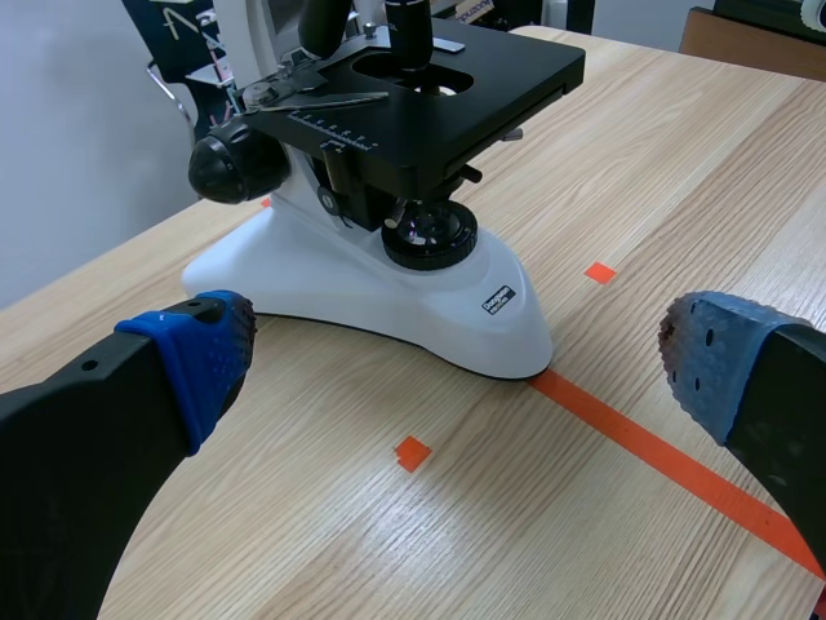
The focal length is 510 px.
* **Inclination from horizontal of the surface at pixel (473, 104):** 2 deg
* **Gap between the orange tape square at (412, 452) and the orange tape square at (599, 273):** 197 mm
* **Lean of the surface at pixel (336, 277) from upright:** 57 deg
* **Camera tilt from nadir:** 44 deg
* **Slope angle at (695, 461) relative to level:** 0 deg
